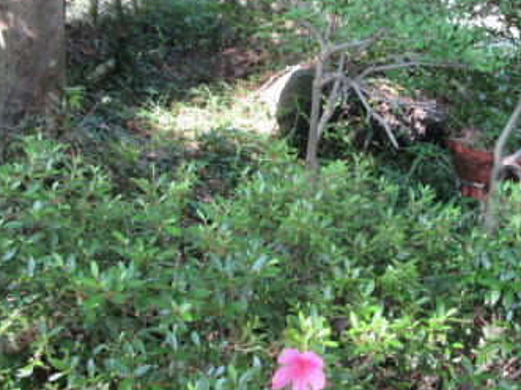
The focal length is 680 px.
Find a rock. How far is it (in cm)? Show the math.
Position in the image: (353, 110)
Endpoints: (277, 104), (446, 131)
Size in pixels = √((446 - 277)² + (131 - 104)²) = 171 px
True size ≈ 65.1 cm
Depth = focal length × true size / size in pixels = 680 × 65.1 / 171 = 258.9 cm
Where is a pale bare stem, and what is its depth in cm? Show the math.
Position in the image: (315, 117)
Endpoints: (310, 183), (320, 38)
Size in pixels = √((320 - 310)² + (183 - 38)²) = 145 px
True size ≈ 40.7 cm
Depth = focal length × true size / size in pixels = 680 × 40.7 / 145 = 190.9 cm
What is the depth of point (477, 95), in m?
2.410
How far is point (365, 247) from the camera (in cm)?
112.7
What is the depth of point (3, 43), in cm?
192.8
